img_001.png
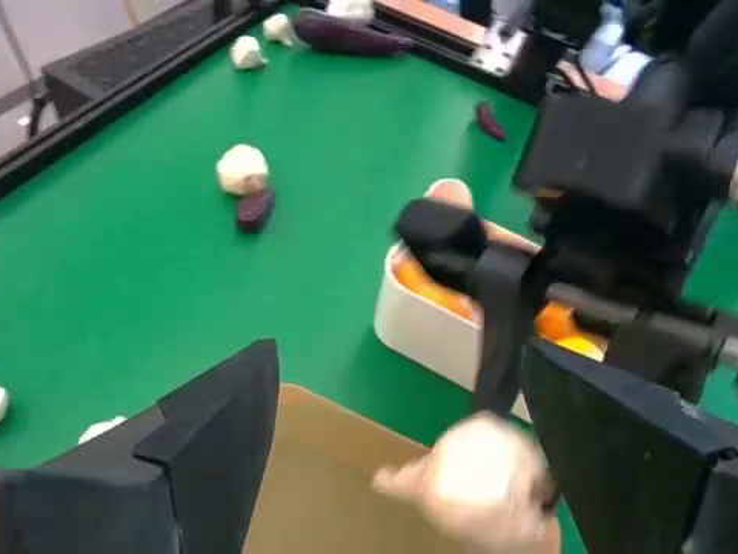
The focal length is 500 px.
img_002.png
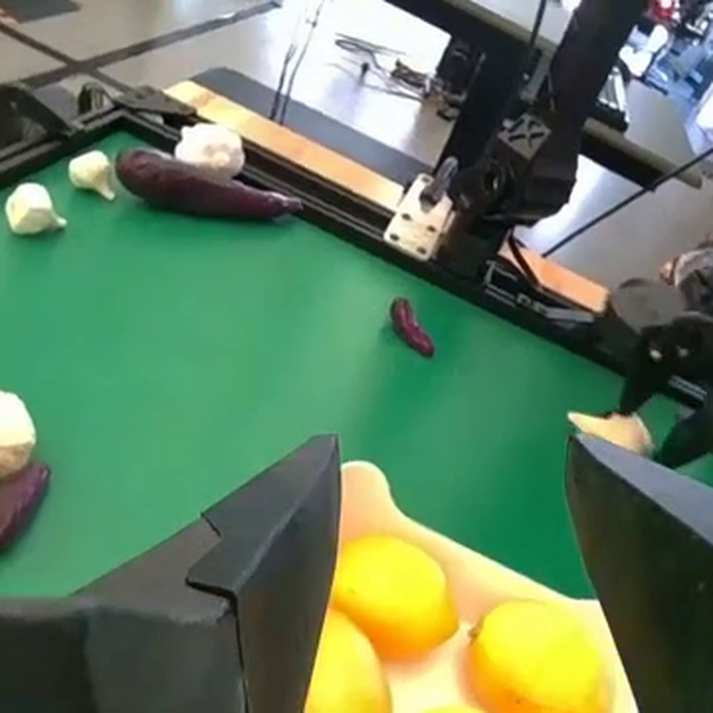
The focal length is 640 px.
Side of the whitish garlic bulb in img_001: left.
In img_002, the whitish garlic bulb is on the left.
